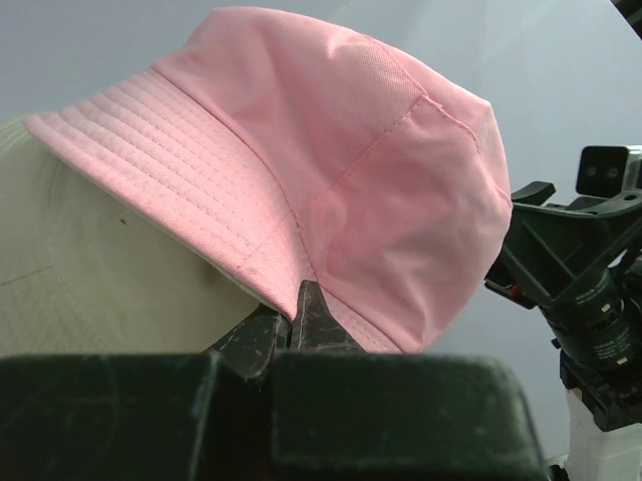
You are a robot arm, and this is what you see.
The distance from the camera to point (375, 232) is 0.171 m.
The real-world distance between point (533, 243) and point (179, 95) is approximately 0.221 m.
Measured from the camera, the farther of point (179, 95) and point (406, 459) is point (179, 95).
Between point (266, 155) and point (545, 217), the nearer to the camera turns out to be point (266, 155).
